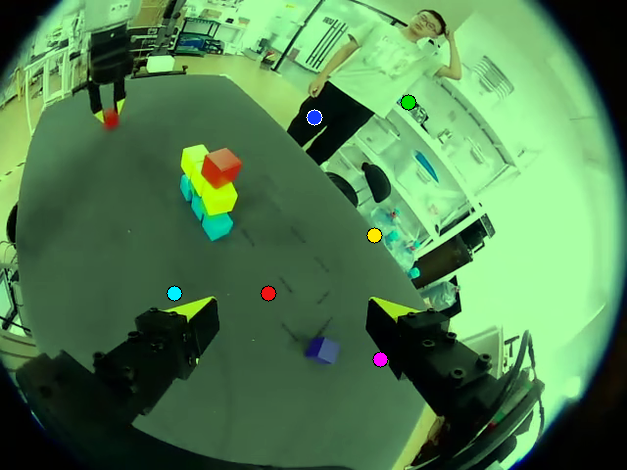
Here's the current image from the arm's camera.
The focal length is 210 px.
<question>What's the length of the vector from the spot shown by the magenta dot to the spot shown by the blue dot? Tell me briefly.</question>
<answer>They're about 1183 mm apart.</answer>
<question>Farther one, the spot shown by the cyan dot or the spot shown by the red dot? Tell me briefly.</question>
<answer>Looks like the spot shown by the red dot.</answer>
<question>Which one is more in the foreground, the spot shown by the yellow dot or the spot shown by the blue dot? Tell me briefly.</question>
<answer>It looks like the spot shown by the yellow dot is nearer.</answer>
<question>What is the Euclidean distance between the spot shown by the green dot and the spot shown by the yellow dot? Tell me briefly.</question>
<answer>Roughly 1414 mm.</answer>
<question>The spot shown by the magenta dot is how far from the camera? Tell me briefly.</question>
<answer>The spot shown by the magenta dot sits about 303 mm away.</answer>
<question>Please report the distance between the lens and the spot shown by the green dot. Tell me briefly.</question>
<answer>1238 mm.</answer>
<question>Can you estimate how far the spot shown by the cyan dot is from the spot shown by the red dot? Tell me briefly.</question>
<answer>That's roughly 128 mm.</answer>
